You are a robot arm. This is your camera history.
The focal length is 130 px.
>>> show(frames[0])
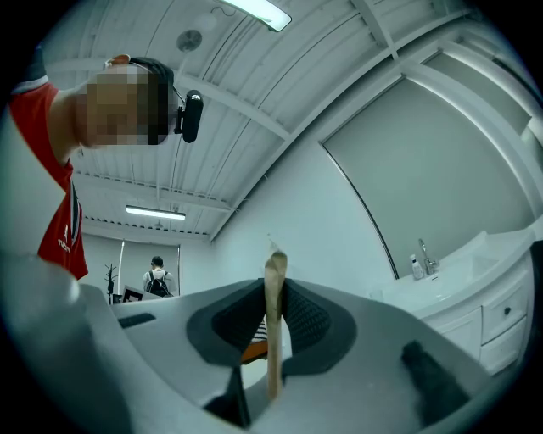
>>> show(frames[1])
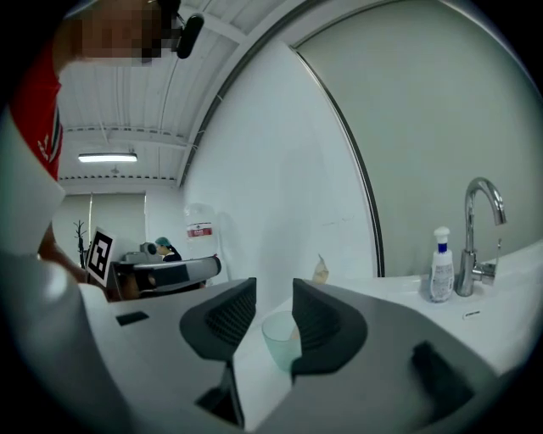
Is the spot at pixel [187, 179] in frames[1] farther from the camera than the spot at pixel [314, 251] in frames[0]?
Yep
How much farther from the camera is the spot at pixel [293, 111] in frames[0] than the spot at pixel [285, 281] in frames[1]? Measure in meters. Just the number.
0.8
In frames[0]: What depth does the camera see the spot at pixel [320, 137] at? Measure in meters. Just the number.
1.5
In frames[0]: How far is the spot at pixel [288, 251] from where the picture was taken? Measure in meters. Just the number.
1.5
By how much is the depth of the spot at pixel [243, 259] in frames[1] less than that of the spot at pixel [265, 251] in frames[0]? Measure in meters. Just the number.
1.0
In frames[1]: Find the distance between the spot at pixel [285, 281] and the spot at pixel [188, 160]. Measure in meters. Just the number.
2.9
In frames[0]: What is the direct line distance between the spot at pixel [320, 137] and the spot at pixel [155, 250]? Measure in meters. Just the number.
4.7
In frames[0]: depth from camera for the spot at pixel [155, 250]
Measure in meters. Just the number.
2.8
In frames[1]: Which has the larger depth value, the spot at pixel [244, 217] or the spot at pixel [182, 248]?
spot at pixel [182, 248]
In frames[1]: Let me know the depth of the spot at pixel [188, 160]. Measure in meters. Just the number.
2.3
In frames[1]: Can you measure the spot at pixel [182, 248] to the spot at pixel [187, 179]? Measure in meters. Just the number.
1.8
